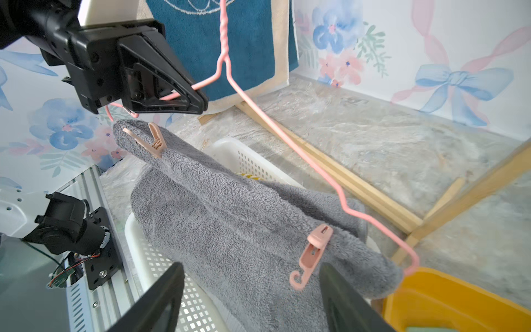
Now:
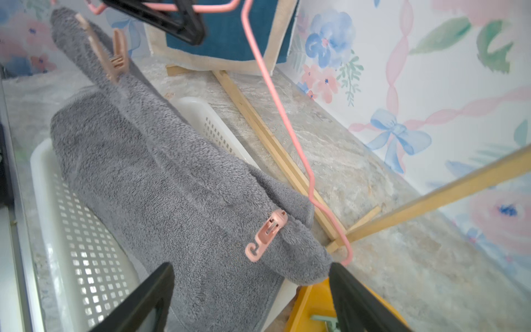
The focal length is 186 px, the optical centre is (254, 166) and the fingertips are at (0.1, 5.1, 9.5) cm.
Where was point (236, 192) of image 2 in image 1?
[273, 219]
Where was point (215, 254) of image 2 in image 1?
[276, 279]
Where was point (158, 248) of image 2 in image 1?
[225, 283]
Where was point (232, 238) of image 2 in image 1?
[287, 260]
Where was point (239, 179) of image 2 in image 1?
[272, 208]
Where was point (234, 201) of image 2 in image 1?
[277, 226]
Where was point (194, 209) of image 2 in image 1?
[246, 241]
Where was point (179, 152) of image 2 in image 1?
[217, 198]
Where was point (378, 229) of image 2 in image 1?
[465, 206]
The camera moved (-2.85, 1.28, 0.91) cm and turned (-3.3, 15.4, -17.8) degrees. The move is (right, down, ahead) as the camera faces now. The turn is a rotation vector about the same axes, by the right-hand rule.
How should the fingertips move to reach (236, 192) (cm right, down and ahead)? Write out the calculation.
Same point in image 1: (273, 219)
Lens distortion: small
Without the rotation = (273, 219) rotated by (3.3, -15.4, 17.8) degrees = (208, 204)
Disparity in x = 208 - 236 = -28 px
Pixels from centre = 208 - 254 = -46 px
Depth = (focal length × move right - pixels from centre × move ahead) / disparity = (186 × (-2.85) - (-46) × 0.91) / (-28) = (-530.1 - (-41.86)) / (-28) = -488.24 / (-28) = 17.4 cm
Right of the camera = (x - centre x) × depth / focal length = (236 - 254) × 17.4 / 186 = -1.7 cm
Down from the camera = (y - centre y) × depth / focal length = (192 - 166) × 17.4 / 186 = 2.4 cm
Offset = (right, down, depth) - fingertips = (-1.7, 2.4, 17.4) - (0.1, 5.1, 9.5) = (-1.8, -2.7, 7.9) cm
Would the fingertips close on that exact spot? no
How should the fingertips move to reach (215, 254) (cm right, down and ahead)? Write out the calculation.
Same point in image 1: (276, 279)
Lens distortion: small, but non-square pixels can throw off triangulation
Estimated depth ≈ 22.4 cm
Right of the camera ≈ -4.6 cm
Down from the camera ≈ 9.9 cm
Offset = (right, down, depth) - fingertips = (-4.6, 9.9, 22.4) - (0.1, 5.1, 9.5) = (-4.7, 4.8, 12.9) cm
Would the fingertips close on that exact spot? no
